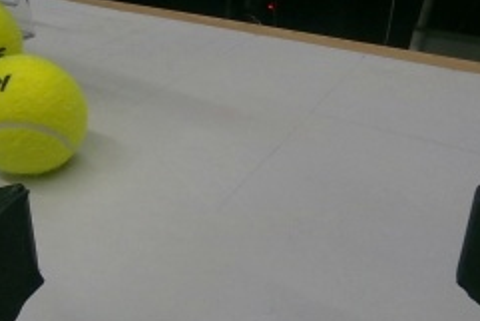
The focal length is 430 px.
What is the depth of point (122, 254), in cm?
20.1
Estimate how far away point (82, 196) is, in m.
0.24
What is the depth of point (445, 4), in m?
1.44
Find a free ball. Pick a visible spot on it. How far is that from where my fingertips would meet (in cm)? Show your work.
Where the fingertips would meet: pixel (244, 212), depth ≈ 11.2 cm
Free ball: pixel (26, 112), depth ≈ 21.5 cm
Forward = object depth - fingertip depth = 21.5 - 11.2 = 10.3 cm
Right of the fingertips ≈ -10.0 cm
Down from the fingertips ≈ -4.4 cm
Straight-line distance = √(forward² + right² + down²) = √(10.3² + (-10.0)² + (-4.4)²) = 15.0 cm
